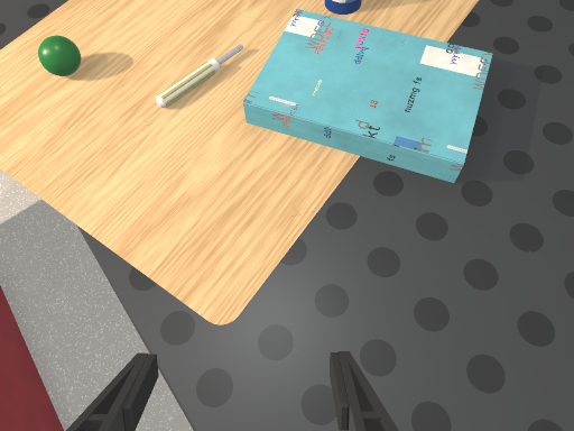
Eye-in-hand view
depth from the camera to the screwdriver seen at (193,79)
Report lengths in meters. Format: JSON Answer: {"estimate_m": 0.461}
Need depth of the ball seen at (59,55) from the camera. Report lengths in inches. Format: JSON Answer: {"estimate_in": 18.0}
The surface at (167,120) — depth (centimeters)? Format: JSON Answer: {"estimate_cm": 45.2}
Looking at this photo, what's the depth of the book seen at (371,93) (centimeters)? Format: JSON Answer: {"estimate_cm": 42.1}
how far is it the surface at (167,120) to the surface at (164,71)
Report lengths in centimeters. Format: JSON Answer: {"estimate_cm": 6.9}
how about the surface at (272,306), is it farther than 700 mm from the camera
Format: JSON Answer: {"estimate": false}
